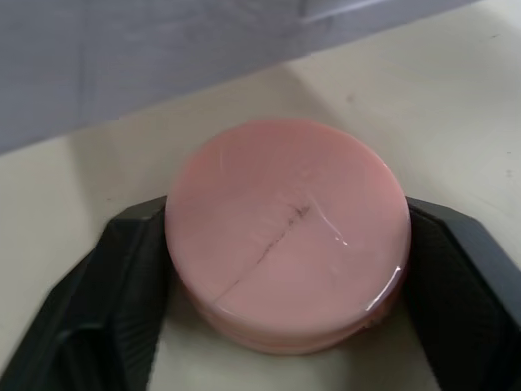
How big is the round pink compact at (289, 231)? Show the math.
Actual size ≈ 5.3 cm
Edge pixels: (184, 285), (395, 179)
Apparent size = √((395 − 184)² + (285 − 179)²) = 236 px
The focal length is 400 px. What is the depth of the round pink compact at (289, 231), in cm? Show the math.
Distance from the camera = focal length × actual size / apparent size = 400 × 5.3 / 236 = 9.0 cm
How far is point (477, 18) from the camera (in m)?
0.154
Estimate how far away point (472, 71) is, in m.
0.134
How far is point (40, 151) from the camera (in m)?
0.118
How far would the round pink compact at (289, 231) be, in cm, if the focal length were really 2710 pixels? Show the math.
Distance from the camera = focal length × actual size / apparent size = 2710 × 5.3 / 236 = 60.9 cm
